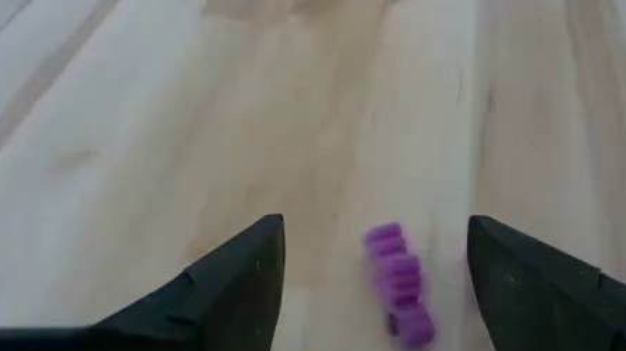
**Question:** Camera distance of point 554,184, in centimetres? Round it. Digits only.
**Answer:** 16

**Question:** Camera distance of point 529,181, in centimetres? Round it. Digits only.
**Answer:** 16

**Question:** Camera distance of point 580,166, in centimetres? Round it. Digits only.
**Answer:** 16

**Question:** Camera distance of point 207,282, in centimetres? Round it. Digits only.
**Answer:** 7

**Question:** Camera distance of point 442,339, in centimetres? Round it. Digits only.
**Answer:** 13

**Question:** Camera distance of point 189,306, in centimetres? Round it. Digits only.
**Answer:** 6

